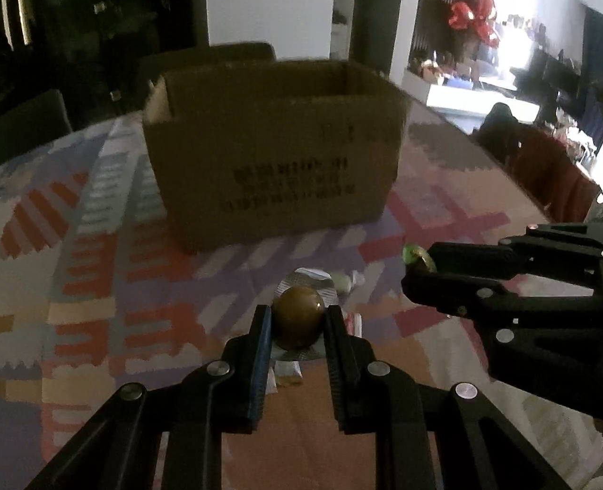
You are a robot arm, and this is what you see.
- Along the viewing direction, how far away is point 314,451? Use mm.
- approximately 178 mm
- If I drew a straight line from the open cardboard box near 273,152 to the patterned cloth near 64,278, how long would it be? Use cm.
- approximately 28.3 cm
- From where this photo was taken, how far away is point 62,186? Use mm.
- approximately 369 mm
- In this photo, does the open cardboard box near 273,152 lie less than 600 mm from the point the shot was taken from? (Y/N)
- Y
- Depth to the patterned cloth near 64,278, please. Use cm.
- approximately 25.6 cm
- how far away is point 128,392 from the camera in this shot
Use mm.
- approximately 61 mm
